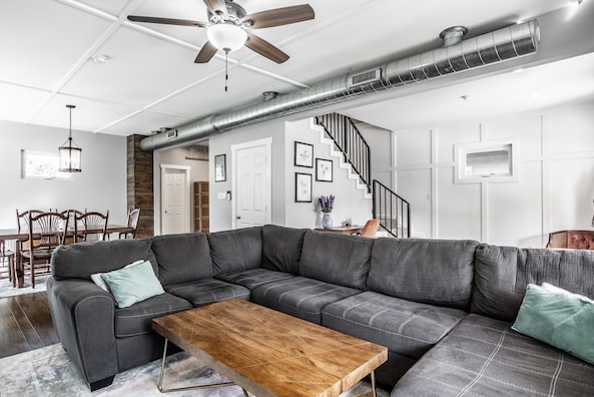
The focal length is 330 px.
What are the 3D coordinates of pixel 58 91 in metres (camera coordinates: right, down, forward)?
(-3.17, -1.42, 4.30)

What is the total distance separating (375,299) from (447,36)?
7.52 ft

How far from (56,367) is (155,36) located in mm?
2753

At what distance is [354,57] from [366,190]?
12.2 feet

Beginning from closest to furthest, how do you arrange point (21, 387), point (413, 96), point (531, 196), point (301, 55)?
point (21, 387)
point (301, 55)
point (413, 96)
point (531, 196)

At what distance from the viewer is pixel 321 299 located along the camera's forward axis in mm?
2505

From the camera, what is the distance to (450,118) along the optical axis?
19.9 ft

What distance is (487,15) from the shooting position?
2.62 metres

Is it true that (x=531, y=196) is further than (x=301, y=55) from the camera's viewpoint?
Yes

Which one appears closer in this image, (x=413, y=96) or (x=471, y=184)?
(x=413, y=96)

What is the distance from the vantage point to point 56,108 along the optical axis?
5.10 m

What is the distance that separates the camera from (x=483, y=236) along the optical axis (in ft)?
20.3

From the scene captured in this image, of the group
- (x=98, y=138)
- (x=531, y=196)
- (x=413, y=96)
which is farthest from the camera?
(x=98, y=138)

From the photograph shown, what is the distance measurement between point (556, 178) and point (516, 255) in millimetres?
4302

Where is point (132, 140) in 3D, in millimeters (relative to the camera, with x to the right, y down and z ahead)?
(-3660, -1279, 7230)

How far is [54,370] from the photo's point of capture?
7.43ft

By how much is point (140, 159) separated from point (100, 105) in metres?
2.45

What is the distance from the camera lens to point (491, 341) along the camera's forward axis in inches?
69.3

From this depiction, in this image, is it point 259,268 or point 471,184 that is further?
point 471,184

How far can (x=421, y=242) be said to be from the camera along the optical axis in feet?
8.73

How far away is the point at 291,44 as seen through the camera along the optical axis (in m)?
3.09

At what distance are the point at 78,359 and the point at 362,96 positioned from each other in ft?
11.4

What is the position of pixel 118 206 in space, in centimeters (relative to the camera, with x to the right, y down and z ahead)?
(-402, 17, 730)
